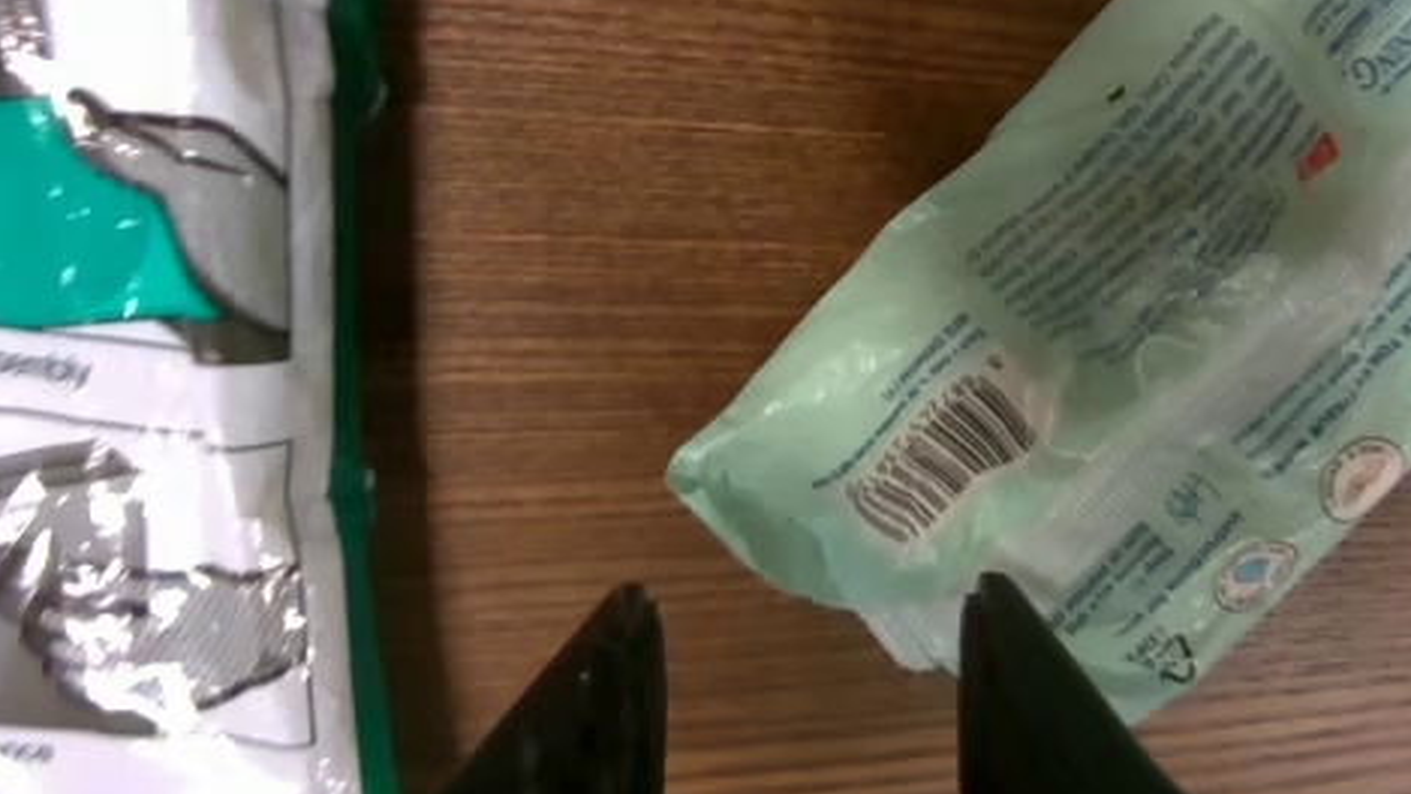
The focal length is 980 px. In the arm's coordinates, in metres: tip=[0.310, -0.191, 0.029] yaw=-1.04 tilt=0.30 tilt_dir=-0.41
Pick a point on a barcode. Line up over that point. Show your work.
Barcode: at (970, 437)
Spot straight below the gripper: (757, 517)
Offset right in the picture ≈ 0.026 m
Offset up in the picture ≈ 0.009 m
Picture right, in the arm's axes = (cos(yaw), sin(yaw)) = (cos(-1.04), sin(-1.04)) = (0.506, -0.862)
Picture up, in the arm's axes = (-sin(yaw), cos(yaw)) = (0.862, 0.506)
Move = offset right * picture right + offset up * picture up = 0.026 * (0.506, -0.862) + 0.009 * (0.862, 0.506) = (0.021, -0.018) m
Target = tip + move = (0.310, -0.191) + (0.021, -0.018) = (0.331, -0.209) m
Distance to move = sqrt(0.021^2 + (-0.018)^2) = 0.028 m
Lined up to begin with (within 0.02 m)? 0.028 >= 0.02, so no
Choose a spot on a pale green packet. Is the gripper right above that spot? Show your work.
Pale green packet: at (1162, 335)
Spot straight below the gripper: (757, 517)
Offset right in the picture ≈ 0.049 m
Offset up in the picture ≈ 0.021 m
Picture right, in the arm's axes = (cos(yaw), sin(yaw)) = (cos(-1.04), sin(-1.04)) = (0.506, -0.862)
Picture up, in the arm's axes = (-sin(yaw), cos(yaw)) = (0.862, 0.506)
Move = offset right * picture right + offset up * picture up = 0.049 * (0.506, -0.862) + 0.021 * (0.862, 0.506) = (0.043, -0.032) m
Target = tip + move = (0.310, -0.191) + (0.043, -0.032) = (0.353, -0.223) m
Distance to move = sqrt(0.043^2 + (-0.032)^2) = 0.054 m
Lined up (within 0.02 m)? 0.054 >= 0.02, so no
